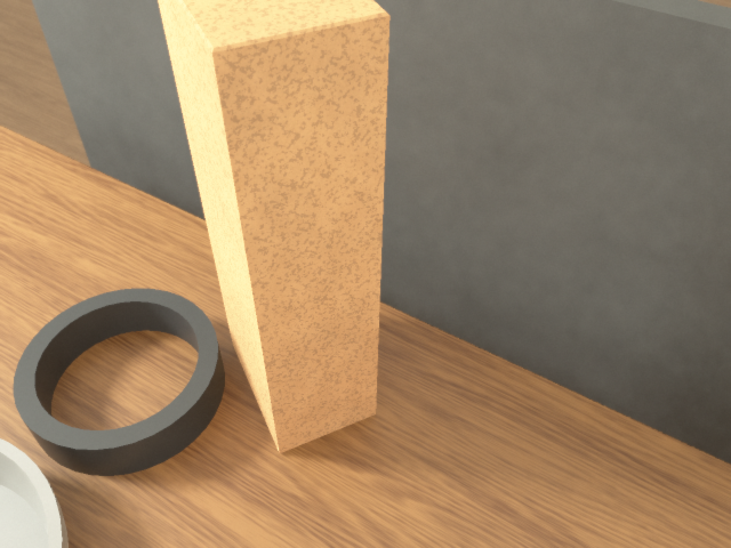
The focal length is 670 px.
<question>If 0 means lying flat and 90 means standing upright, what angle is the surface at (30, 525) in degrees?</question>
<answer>0°.</answer>
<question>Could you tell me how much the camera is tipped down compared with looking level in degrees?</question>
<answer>46°.</answer>
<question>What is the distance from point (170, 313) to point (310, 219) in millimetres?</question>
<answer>156 mm.</answer>
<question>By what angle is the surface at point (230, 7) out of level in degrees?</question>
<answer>0°.</answer>
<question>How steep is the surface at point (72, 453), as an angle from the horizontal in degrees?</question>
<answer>89°.</answer>
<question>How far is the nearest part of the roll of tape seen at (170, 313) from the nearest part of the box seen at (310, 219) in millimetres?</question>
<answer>8 mm.</answer>
